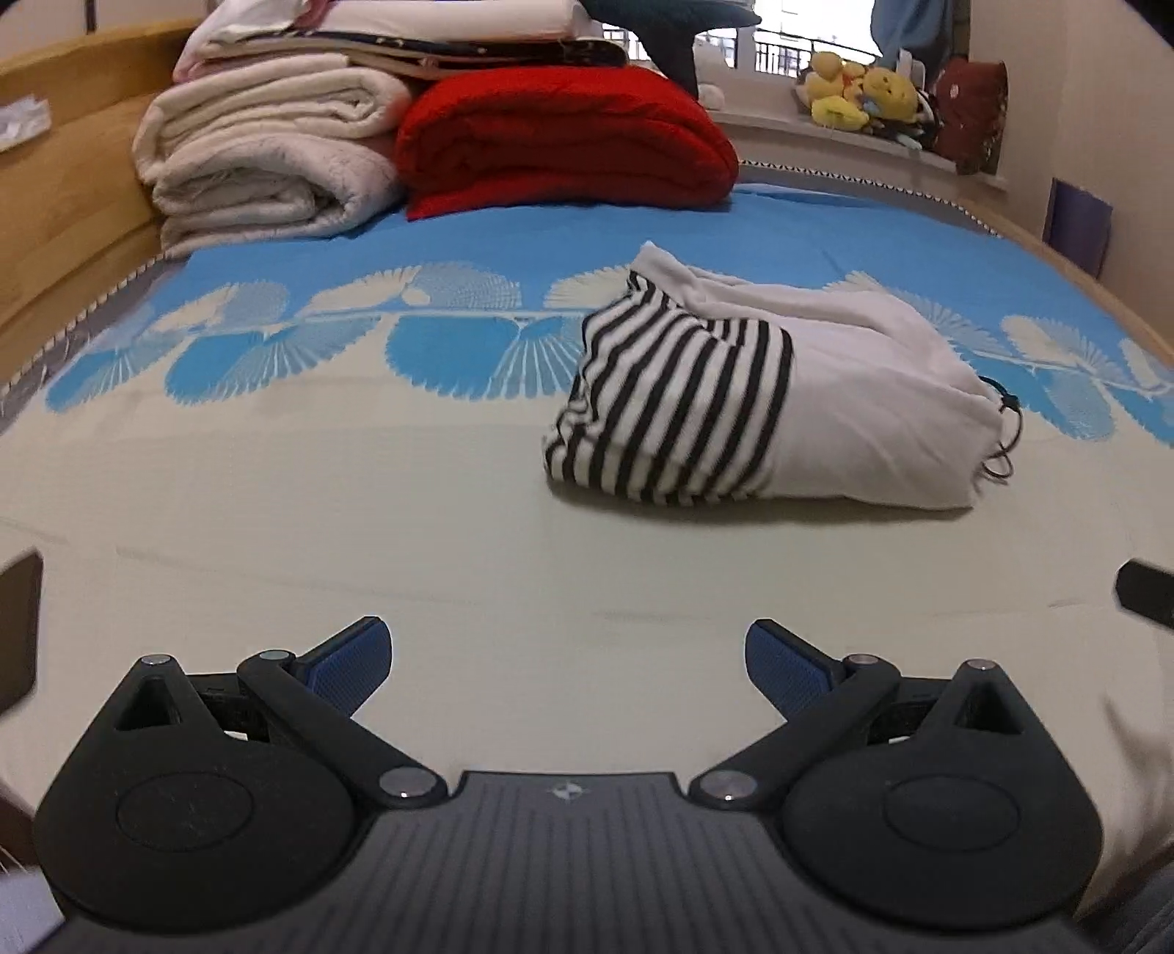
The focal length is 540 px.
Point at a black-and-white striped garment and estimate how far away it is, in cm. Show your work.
Pixel: (674, 405)
Edge pixels: (578, 370), (773, 435)
Size in the image = √((773 − 578)² + (435 − 370)²) = 206 px
True size ≈ 11.1 cm
Depth = focal length × true size / size in the image = 540 × 11.1 / 206 = 29.1 cm
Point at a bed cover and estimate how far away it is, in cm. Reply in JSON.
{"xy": [299, 442], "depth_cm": 38.3}
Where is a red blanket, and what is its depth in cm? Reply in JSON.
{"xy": [511, 133], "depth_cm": 72.9}
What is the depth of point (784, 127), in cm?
109.3
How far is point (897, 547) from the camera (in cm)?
28.3
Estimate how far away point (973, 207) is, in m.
1.076
